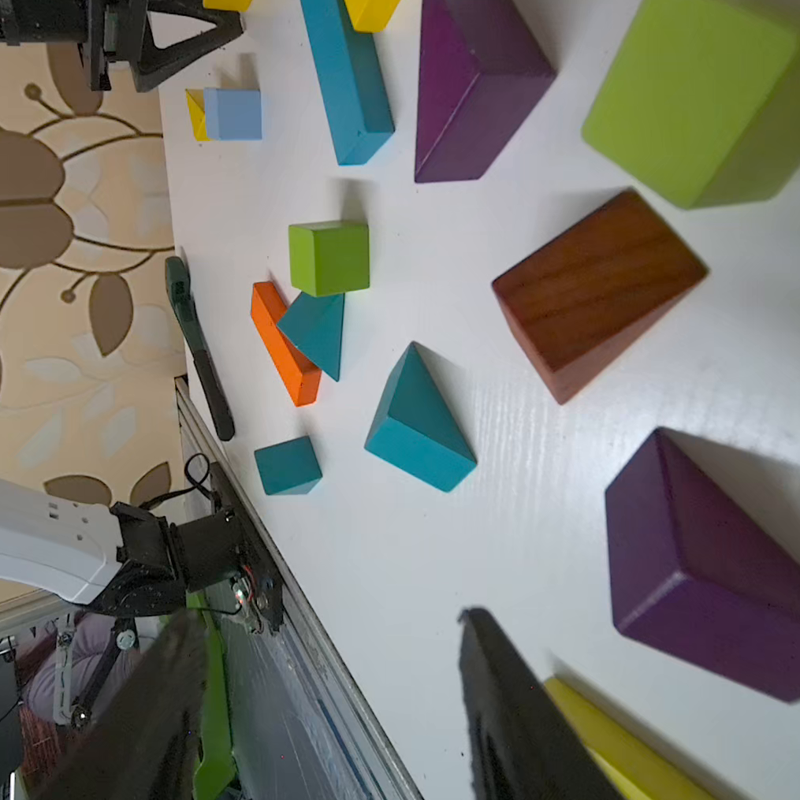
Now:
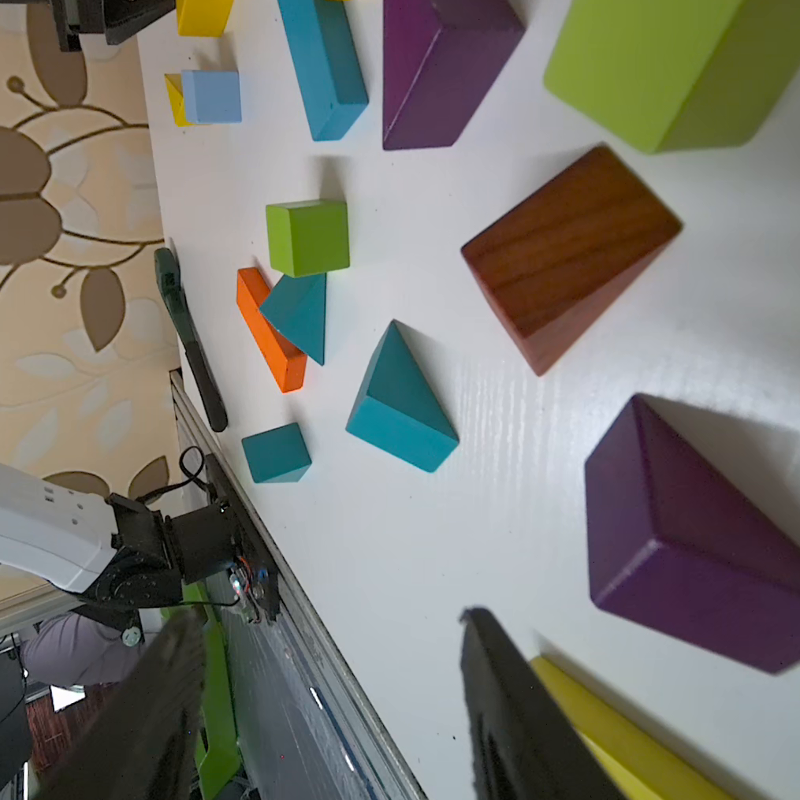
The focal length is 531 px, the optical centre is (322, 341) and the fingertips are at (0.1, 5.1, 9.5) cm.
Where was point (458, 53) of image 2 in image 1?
[491, 95]
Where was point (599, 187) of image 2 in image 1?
[627, 229]
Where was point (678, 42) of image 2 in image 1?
[716, 110]
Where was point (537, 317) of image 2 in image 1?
[567, 352]
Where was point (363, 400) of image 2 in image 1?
[382, 420]
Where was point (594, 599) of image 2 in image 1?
[617, 625]
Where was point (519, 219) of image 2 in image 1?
[550, 257]
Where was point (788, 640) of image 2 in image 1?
out of view
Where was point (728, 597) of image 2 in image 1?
[749, 629]
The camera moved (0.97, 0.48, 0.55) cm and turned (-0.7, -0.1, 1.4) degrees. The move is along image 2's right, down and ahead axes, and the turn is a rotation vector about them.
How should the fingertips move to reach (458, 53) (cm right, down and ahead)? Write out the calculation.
In image 1: (491, 95)
Lens distortion: small
Corrected for the turn = (491, 95) rotated by (0.7, 0.1, -1.4) degrees = (487, 83)
Disparity in y = 83 - 53 = 30 px
Pixels from centre = 83 - 341 = -258 px
Depth = (focal length × move down - pixels from centre × move ahead) / disparity = (531 × 0.48 - (-258) × 0.55) / 30 = (254.88 - (-141.9)) / 30 = 396.78 / 30 = 13.2 cm
Right of the camera ≈ 3.4 cm
Down from the camera ≈ -6.7 cm
From the fingertips = (right, down, depth) - fingertips = (3.4, -6.7, 13.2) - (0.1, 5.1, 9.5) = (3.3, -11.8, 3.7) cm
Would the fingertips close on that exact spot? no
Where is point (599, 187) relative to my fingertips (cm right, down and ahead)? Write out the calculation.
In image 1: (627, 229)
Lens distortion: small, but non-square pixels can throw off triangulation
Estimated depth ≈ 12.4 cm
Right of the camera ≈ 6.5 cm
Down from the camera ≈ -3.4 cm
From the fingertips = (right, down, depth) - fingertips = (6.5, -3.4, 12.4) - (0.1, 5.1, 9.5) = (6.4, -8.5, 2.9) cm
Would the fingertips close on that exact spot? no
